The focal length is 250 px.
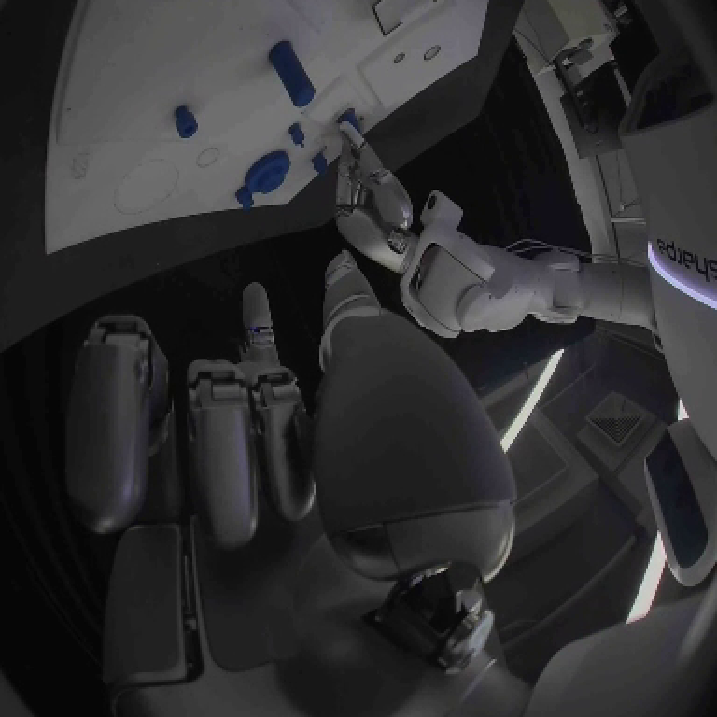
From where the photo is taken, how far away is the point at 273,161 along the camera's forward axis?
24.4 centimetres

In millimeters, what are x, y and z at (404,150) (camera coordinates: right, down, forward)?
(130, -417, 547)

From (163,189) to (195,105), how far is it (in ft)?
0.325

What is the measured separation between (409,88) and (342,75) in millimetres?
137

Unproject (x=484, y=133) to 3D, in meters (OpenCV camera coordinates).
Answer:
(0.722, -0.943, 1.060)

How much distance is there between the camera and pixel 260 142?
212 millimetres

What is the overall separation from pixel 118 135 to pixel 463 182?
1.370 metres

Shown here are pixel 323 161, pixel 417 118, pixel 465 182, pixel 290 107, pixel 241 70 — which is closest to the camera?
pixel 241 70

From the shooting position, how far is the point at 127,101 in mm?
65

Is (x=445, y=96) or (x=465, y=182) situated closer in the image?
(x=445, y=96)

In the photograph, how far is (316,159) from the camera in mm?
319

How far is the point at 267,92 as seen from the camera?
0.139 metres

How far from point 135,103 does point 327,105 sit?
194mm

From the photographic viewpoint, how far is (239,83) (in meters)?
0.113

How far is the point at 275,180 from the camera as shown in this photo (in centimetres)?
27.4

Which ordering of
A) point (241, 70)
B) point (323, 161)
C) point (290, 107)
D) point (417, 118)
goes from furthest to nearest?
point (417, 118) → point (323, 161) → point (290, 107) → point (241, 70)

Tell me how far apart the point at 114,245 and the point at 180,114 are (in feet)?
0.560

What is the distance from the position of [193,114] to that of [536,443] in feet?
9.494

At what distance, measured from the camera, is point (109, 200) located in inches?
4.67

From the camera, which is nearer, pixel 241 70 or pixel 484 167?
pixel 241 70

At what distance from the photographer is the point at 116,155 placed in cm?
9.5

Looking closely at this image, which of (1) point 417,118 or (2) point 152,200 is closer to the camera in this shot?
(2) point 152,200

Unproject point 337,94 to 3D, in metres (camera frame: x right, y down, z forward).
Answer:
(-0.014, -0.215, 0.198)
